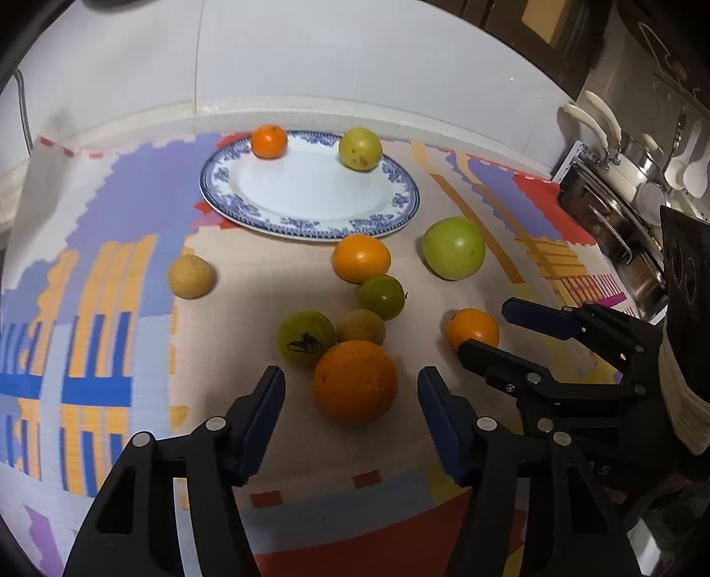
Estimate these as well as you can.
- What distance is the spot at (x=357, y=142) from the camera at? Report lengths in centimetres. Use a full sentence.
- The range from the camera to the spot at (x=357, y=142) is 25.0 centimetres.
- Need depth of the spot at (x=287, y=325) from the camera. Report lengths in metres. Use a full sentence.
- The estimated depth of the spot at (x=287, y=325) from the camera is 0.131 metres.
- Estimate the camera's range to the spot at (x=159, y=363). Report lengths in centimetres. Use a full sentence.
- The estimated depth of the spot at (x=159, y=363) from the camera is 12.2 centimetres.
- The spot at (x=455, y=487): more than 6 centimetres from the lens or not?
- Yep
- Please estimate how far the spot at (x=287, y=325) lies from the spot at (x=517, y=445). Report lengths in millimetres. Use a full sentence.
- The Euclidean distance from the spot at (x=287, y=325) to the spot at (x=517, y=445) measures 111 millimetres.
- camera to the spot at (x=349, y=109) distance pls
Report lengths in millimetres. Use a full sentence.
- Relative to the camera, the spot at (x=349, y=109) sits at a depth of 309 millimetres.
